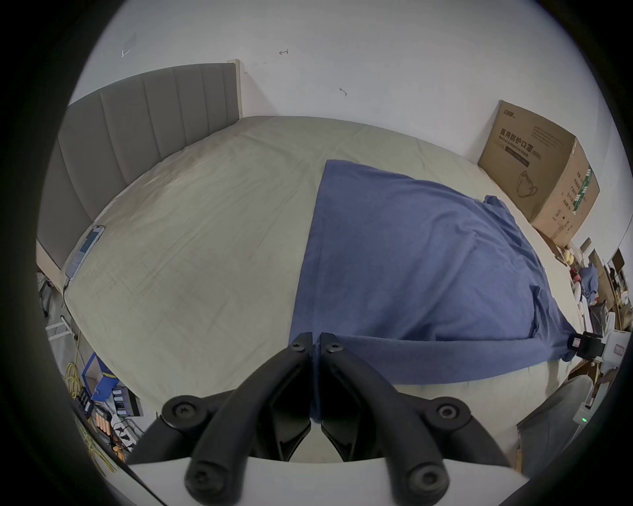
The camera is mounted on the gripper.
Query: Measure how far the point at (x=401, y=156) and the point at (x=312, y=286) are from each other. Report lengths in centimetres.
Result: It's about 54.7 centimetres.
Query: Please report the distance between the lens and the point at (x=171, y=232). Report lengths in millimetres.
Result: Depth: 242 millimetres.
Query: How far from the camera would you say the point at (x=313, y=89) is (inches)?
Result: 29.0 inches, roughly.
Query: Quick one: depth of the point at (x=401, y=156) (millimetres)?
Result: Roughly 516 millimetres from the viewpoint.
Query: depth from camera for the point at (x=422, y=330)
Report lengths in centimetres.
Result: Somewhere near 17.2 centimetres.
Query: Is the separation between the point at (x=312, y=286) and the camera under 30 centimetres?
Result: yes
